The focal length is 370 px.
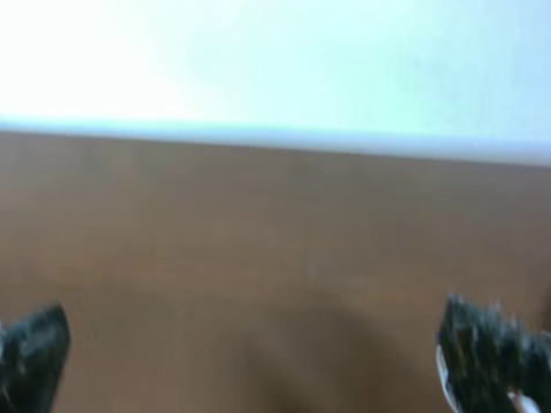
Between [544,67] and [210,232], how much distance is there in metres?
0.537

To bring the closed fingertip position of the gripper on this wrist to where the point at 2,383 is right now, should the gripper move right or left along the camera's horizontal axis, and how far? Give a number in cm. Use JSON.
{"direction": "left", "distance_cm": 4.4}

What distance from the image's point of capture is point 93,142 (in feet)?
1.916

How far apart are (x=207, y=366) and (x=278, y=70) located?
1.470 feet

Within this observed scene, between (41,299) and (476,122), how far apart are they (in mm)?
654

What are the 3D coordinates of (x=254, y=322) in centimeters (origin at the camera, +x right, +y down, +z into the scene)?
(-2.0, 10.7, 34.1)

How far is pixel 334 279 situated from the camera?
390mm

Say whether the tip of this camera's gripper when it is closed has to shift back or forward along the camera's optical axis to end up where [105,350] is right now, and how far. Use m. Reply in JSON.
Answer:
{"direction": "forward", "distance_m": 0.213}

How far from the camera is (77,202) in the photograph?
1.512 ft

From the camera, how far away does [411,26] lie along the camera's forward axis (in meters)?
0.541

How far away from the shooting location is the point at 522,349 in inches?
2.80

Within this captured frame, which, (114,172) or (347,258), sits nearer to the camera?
(347,258)

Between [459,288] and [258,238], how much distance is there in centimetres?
21.5

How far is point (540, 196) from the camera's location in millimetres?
536

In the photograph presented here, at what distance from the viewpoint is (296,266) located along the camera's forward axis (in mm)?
400

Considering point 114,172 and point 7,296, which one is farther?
point 114,172

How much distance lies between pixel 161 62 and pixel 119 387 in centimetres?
48.5

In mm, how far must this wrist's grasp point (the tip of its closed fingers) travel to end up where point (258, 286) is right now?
285

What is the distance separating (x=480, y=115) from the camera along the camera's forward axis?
0.613 metres

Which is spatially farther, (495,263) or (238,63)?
(238,63)

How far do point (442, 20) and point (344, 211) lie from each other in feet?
1.010

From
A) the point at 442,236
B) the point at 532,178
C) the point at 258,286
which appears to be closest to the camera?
the point at 258,286

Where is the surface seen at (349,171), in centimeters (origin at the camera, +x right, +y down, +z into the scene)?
(10.8, -5.2, 55.9)

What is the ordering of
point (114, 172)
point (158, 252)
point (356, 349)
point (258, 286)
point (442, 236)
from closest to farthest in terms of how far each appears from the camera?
point (356, 349), point (258, 286), point (158, 252), point (442, 236), point (114, 172)

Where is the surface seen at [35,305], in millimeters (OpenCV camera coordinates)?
(-229, 95, 335)

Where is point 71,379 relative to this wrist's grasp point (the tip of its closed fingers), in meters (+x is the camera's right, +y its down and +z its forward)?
(-0.156, 0.105, 0.191)

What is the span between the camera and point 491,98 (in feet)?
1.953
